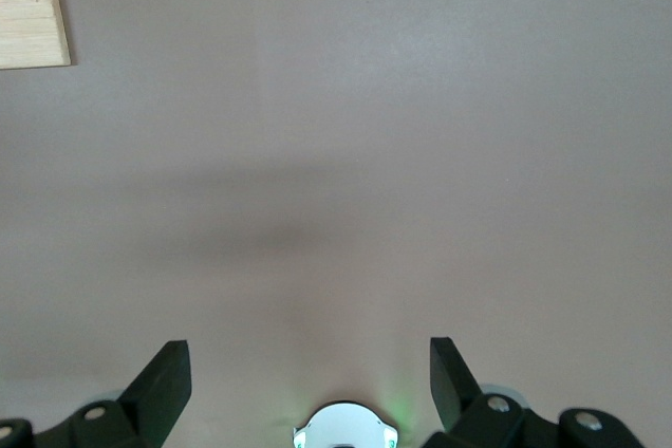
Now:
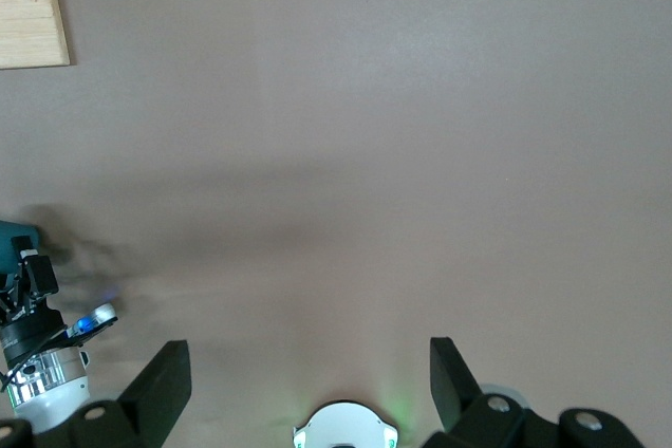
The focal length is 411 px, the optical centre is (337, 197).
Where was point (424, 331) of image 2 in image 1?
[424, 331]
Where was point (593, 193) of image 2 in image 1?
[592, 194]
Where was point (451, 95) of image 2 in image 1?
[451, 96]
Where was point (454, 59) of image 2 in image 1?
[455, 60]
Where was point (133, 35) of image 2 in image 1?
[134, 35]
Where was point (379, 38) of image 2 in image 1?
[380, 39]
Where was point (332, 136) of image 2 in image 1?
[332, 137]
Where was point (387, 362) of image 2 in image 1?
[387, 363]
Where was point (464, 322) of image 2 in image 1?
[464, 323]
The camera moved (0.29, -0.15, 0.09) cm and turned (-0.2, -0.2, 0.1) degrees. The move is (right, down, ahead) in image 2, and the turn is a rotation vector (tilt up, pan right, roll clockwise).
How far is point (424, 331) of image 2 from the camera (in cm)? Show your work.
Match in image 1: (424, 331)
Lens distortion: small
Without the rotation = (424, 331) rotated by (0.2, 0.2, -0.1) degrees = (426, 329)
Disparity in x = 426 - 424 = 2 px, too small to triangulate
Depth by eye ≈ 69.6 cm
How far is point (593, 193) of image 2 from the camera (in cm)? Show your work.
Match in image 1: (592, 194)
Lens distortion: small
Without the rotation = (592, 194) rotated by (0.2, 0.2, -0.1) degrees = (594, 192)
Disparity in x = 594 - 593 = 1 px, too small to triangulate
Depth by eye ≈ 63.3 cm
